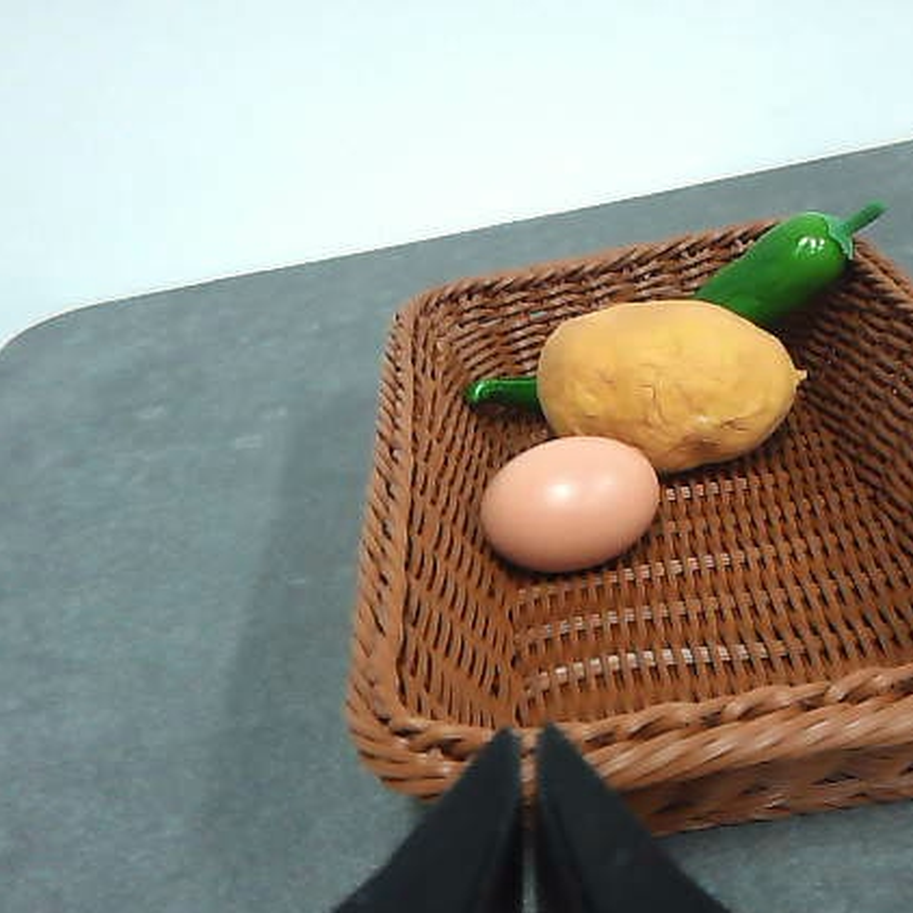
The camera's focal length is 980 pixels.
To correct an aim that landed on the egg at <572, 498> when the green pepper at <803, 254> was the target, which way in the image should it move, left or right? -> Right.
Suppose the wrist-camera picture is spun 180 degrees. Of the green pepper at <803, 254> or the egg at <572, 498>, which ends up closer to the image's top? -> The egg.
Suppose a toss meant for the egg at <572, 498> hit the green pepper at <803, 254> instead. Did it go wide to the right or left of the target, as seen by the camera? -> Right.
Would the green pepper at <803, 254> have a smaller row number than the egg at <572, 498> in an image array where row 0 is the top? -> Yes.
